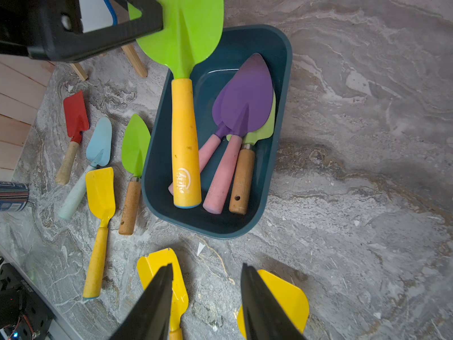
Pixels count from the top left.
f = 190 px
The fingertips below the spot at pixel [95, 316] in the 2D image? no
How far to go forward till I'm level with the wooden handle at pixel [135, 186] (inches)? 8.3 inches
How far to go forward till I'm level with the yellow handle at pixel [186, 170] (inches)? 3.0 inches
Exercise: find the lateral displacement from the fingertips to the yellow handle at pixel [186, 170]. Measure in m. 0.019 metres to the left
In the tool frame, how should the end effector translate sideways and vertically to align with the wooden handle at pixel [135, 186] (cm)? 12.5 centimetres to the left and 8.1 centimetres down
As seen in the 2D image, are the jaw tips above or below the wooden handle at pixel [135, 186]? below
